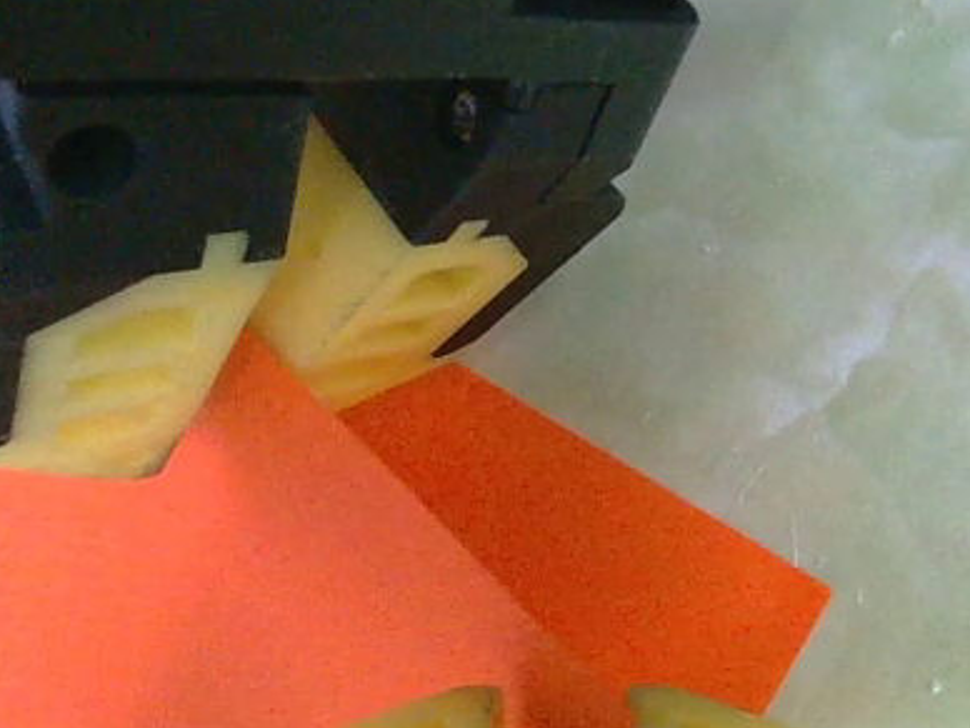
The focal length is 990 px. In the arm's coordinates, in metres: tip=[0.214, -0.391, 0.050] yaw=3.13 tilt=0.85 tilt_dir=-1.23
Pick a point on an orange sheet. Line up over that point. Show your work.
Orange sheet: pixel (113, 641)
Going straight down, the gripper lands at: (605, 671)
Offset right in the image ~ -0.083 m
Offset up in the image ~ 0.002 m
Image right, in the arm's axes = (cos(yaw), sin(yaw)) = (cos(3.13), sin(3.13)) = (-1.000, 0.012)
Image up, in the arm's axes = (-sin(yaw), cos(yaw)) = (-0.012, -1.000)
Move = offset right * image right + offset up * image up = -0.083 * (-1.000, 0.012) + 0.002 * (-0.012, -1.000) = (0.083, -0.003) m
New position = tip + move = (0.214, -0.391) + (0.083, -0.003) = (0.297, -0.394) m
Distance to move = sqrt(0.083**2 + (-0.003)**2) = 0.083 m
Lined up already (within 0.02 m)? 0.083 >= 0.02, so no
